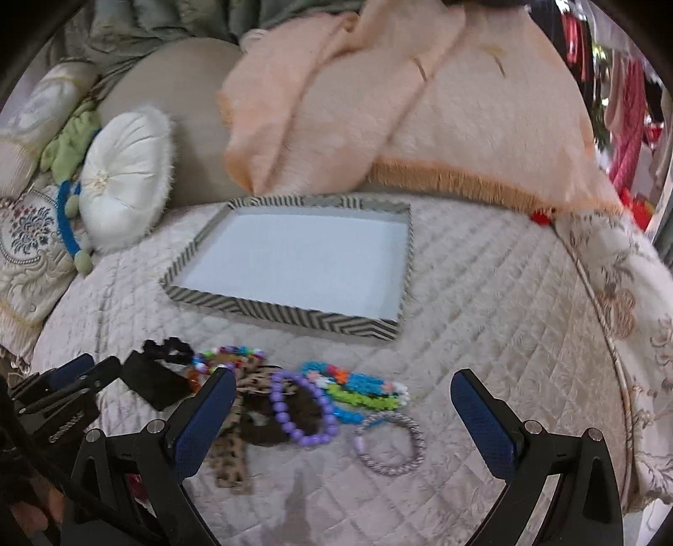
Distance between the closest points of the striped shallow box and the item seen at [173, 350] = 5.4cm
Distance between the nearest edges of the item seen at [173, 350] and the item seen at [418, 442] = 19.2cm
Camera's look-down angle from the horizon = 43 degrees
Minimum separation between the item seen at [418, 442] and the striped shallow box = 7.7cm
